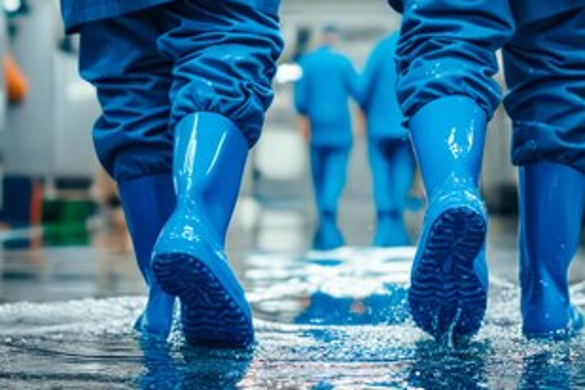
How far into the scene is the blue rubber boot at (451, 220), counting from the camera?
2.02 metres

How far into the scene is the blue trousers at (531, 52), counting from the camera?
2.38 metres

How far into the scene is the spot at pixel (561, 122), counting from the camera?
2.36 metres

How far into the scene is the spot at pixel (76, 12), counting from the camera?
2.31 metres

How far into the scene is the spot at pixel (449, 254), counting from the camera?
2.05 metres

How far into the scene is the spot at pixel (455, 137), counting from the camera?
2.17 metres

